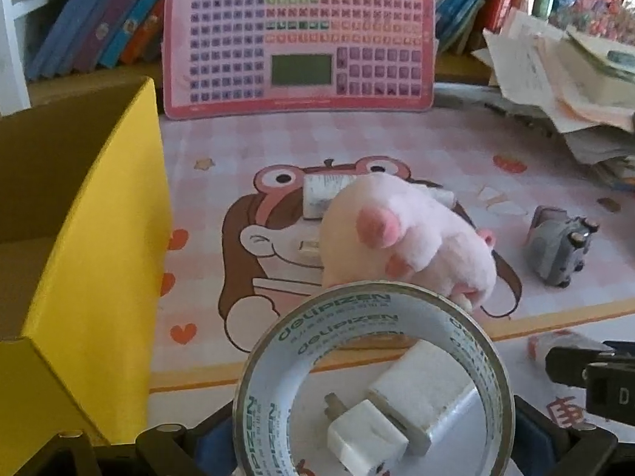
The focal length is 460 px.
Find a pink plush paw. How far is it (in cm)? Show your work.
Pixel: (379, 227)
Edge pixels: (356, 227), (400, 227)
Apparent size = 400 - 356 = 44 px
Actual size ~ 2.2 cm
Depth = focal length * actual size / apparent size = 460 * 2.2 / 44 = 23.0 cm
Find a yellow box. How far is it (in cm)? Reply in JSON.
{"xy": [31, 224], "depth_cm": 28.0}
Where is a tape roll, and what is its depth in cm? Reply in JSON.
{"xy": [342, 315], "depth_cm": 13.5}
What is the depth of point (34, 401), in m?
0.12
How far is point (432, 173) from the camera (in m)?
0.41
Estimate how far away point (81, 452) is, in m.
0.08
